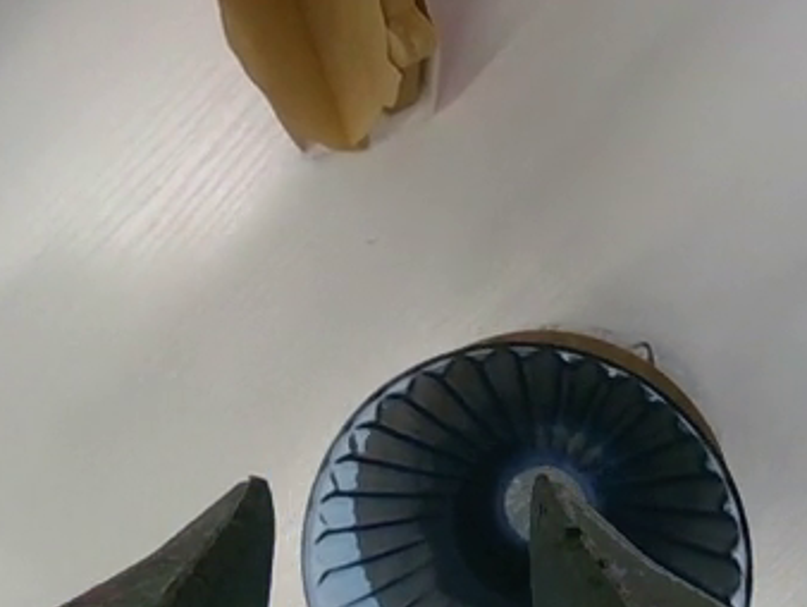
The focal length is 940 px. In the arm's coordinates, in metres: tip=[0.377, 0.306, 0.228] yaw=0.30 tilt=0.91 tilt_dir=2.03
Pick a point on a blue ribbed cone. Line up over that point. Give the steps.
Blue ribbed cone: pixel (416, 569)
Where the gripper would land: (455, 473)
Offset right in the image ≈ -0.009 m
Offset up in the image ≈ -0.022 m
Image right, in the arm's axes = (cos(yaw), sin(yaw)) = (cos(0.30), sin(0.30)) = (0.955, 0.296)
Image up, in the arm's axes = (-sin(yaw), cos(yaw)) = (-0.296, 0.955)
Move = offset right × image right + offset up × image up = -0.009 × (0.955, 0.296) + (-0.022) × (-0.296, 0.955) = (-0.002, -0.024) m
Goal = tip + move = (0.377, 0.306) + (-0.002, -0.024) = (0.375, 0.282) m
Distance to move = √((-0.002)² + (-0.024)²) = 0.024 m
Already lined up (within 0.02 m)? 0.024 ≥ 0.02, so no
